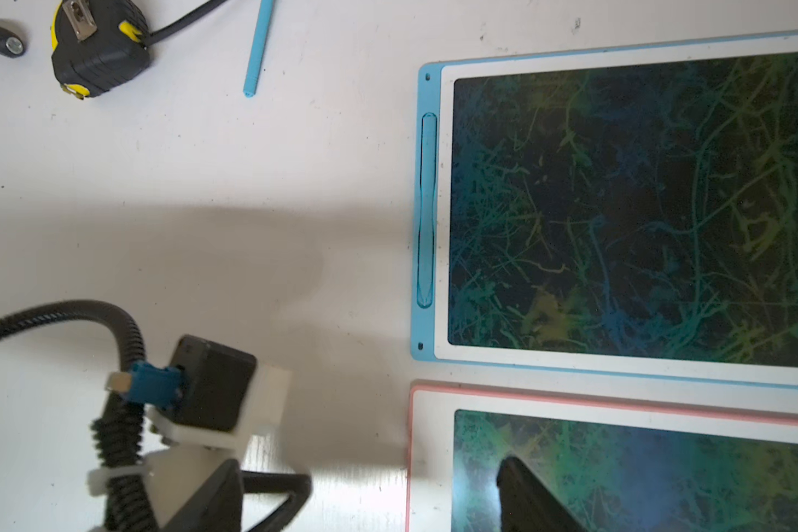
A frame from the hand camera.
Input: whats the distance gripper tips -> the light-blue stylus near (x=263, y=25)
(in cm) Answer in JSON.
Output: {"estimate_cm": 30.6}
Input: If we only count the gripper's forward direction, how far is the pink-edged writing tablet near (x=655, y=508) from the fingertips (cm)? Answer in JSON.
Output: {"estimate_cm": 7.4}
Input: how far the blue-edged tablet near (x=655, y=206) from gripper fingers
(in cm) Answer in JSON.
Output: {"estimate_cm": 23.7}
Input: Which direction, left or right, aligns the end effector with the pink-edged writing tablet near (x=655, y=508)? Answer in JSON.
Output: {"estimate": "right"}
Input: The pink-edged writing tablet near (x=655, y=508) relative to the end effector axis, up/down, as seen from the wrist camera (cm)? Answer in JSON. Positive means down.
Output: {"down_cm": 12.1}
